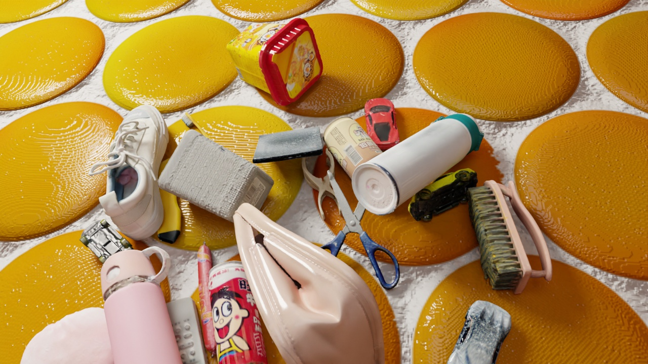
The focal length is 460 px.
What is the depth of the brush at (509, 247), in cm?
57.3
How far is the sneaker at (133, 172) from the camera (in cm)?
66.5
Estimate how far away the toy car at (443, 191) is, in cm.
62.0
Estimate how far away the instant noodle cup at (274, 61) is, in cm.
76.8
